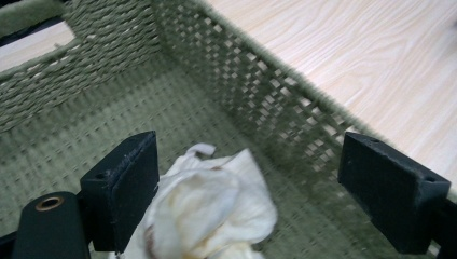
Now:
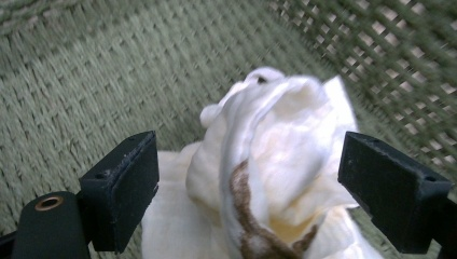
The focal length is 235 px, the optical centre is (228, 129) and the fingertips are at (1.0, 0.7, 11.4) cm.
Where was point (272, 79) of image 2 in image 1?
[204, 152]
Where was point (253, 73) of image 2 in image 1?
[191, 149]
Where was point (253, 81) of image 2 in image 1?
[191, 154]
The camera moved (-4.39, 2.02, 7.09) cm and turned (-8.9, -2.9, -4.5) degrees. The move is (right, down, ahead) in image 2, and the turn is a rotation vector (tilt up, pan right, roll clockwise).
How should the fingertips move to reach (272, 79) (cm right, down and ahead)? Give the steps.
Same point in image 1: (204, 152)
Lens distortion: small
Corrected for the turn = (204, 152) rotated by (8.9, 2.9, 4.5) degrees = (216, 114)
Shift in x = 216 - 272 = -56 px
Pixels from centre = 216 - 228 = -12 px
Depth = (focal length × move right - pixels from centre × move ahead) / shift = (235 × (-4.39) - (-12) × 7.09) / (-56) = (-1031.65 - (-85.08)) / (-56) = -946.57 / (-56) = 16.9 cm
Right of the camera = (x - centre x) × depth / focal length = (272 - 228) × 16.9 / 235 = 3.2 cm
Down from the camera = (y - centre y) × depth / focal length = (79 - 129) × 16.9 / 235 = -3.6 cm
From the fingertips = (right, down, depth) - fingertips = (3.2, -3.6, 16.9) - (1.0, 0.7, 11.4) = (2.2, -4.3, 5.5) cm
Would closing now pinch that exact spot? no
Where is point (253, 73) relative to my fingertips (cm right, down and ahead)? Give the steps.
Same point in image 1: (191, 149)
Lens distortion: small
Corrected for the turn = (191, 149) rotated by (8.9, 2.9, 4.5) degrees = (203, 110)
Shift in x = 203 - 253 = -50 px
Pixels from centre = 203 - 228 = -25 px
Depth = (focal length × move right - pixels from centre × move ahead) / shift = (235 × (-4.39) - (-25) × 7.09) / (-50) = (-1031.65 - (-177.25)) / (-50) = -854.4 / (-50) = 17.1 cm
Right of the camera = (x - centre x) × depth / focal length = (253 - 228) × 17.1 / 235 = 1.8 cm
Down from the camera = (y - centre y) × depth / focal length = (73 - 129) × 17.1 / 235 = -4.1 cm
From the fingertips = (right, down, depth) - fingertips = (1.8, -4.1, 17.1) - (1.0, 0.7, 11.4) = (0.8, -4.8, 5.7) cm
Would closing now pinch that exact spot? no
